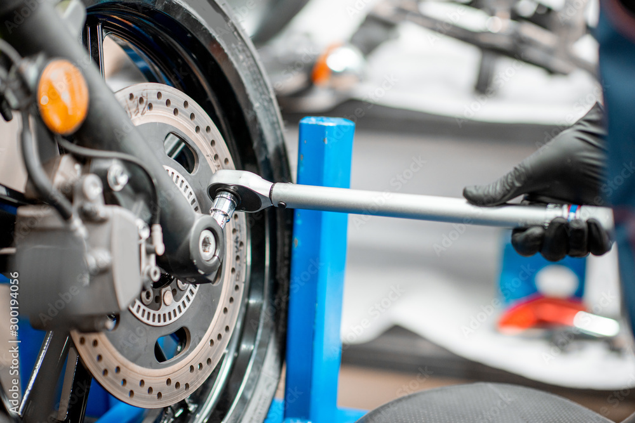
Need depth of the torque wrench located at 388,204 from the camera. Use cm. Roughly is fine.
71

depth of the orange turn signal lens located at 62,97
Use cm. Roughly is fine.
52

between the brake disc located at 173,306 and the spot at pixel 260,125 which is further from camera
spot at pixel 260,125

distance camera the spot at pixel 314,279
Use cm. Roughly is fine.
81

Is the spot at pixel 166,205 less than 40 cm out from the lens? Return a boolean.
False

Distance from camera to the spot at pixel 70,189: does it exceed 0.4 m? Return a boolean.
True

